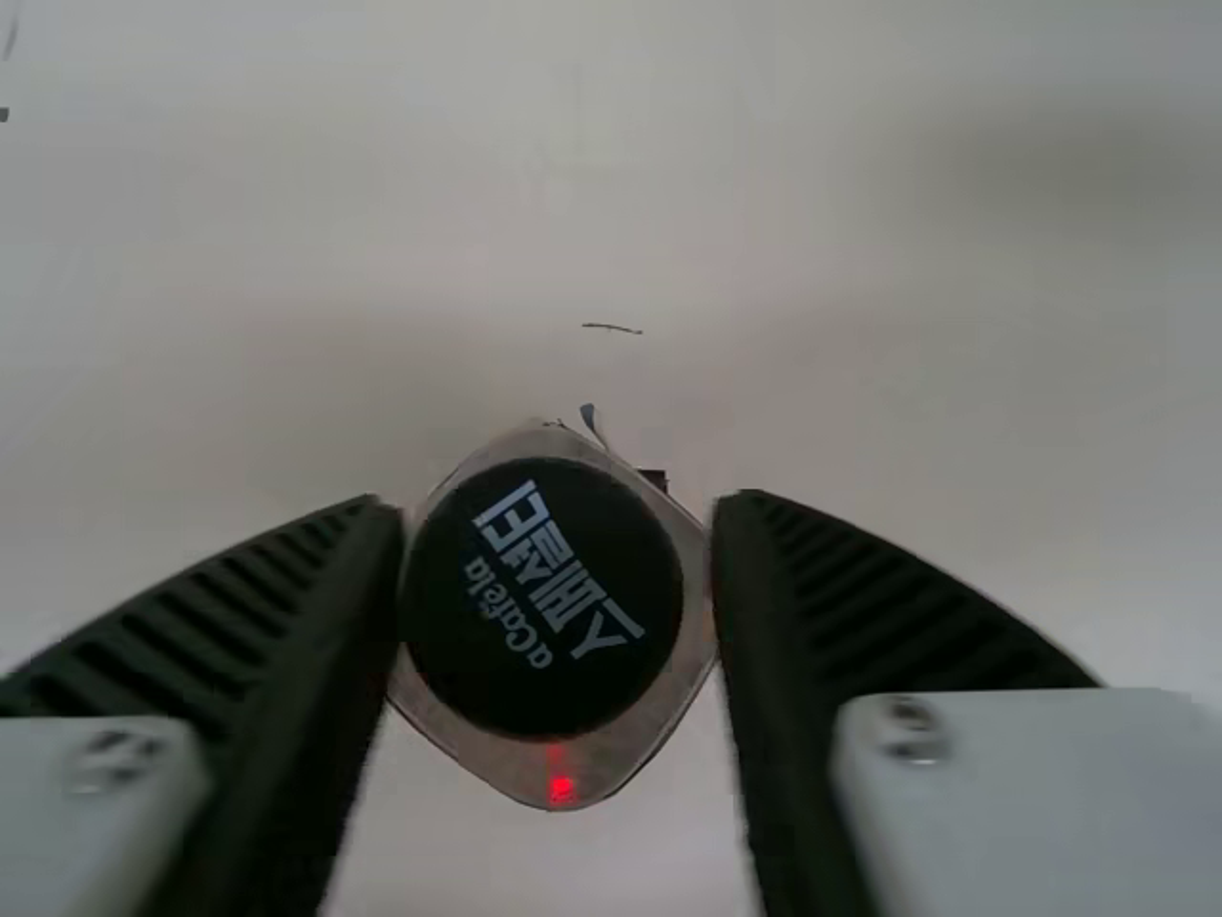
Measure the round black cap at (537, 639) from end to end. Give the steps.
Real span ≈ 4.0 cm
Endpoints: (523, 738), (563, 460)
Apparent span = sqrt((563 - 523)^2 + (738 - 460)^2) = 281 px
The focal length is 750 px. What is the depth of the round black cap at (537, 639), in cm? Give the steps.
Depth = focal length * real span / apparent span = 750 * 4.0 / 281 = 10.7 cm
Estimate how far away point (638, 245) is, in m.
0.288
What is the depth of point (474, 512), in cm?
10.7
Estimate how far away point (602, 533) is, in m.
0.108
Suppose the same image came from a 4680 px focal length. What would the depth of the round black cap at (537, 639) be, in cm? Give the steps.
Depth = focal length * real span / apparent span = 4680 * 4.0 / 281 = 66.6 cm
